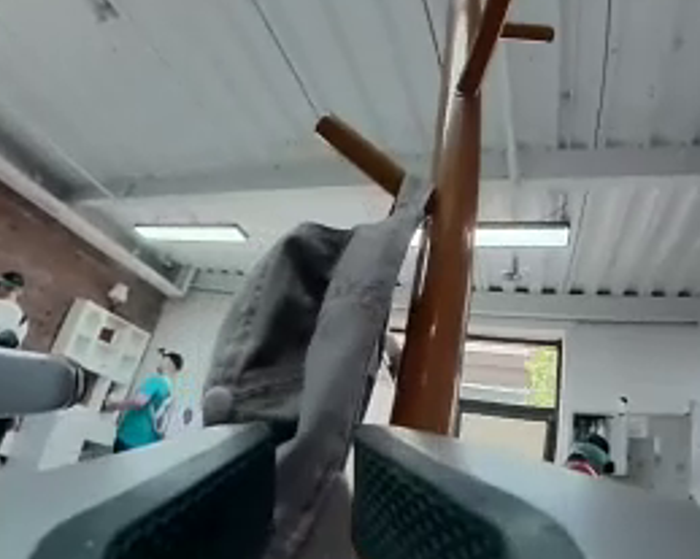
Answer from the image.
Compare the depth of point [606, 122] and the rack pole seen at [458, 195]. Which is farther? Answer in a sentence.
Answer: Point [606, 122] lies farther out.
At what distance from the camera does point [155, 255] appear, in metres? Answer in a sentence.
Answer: The camera is 4.47 metres from point [155, 255].
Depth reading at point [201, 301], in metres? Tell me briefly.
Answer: Approximately 4.60 metres.
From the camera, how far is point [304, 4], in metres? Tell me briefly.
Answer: 1.57 metres, roughly.
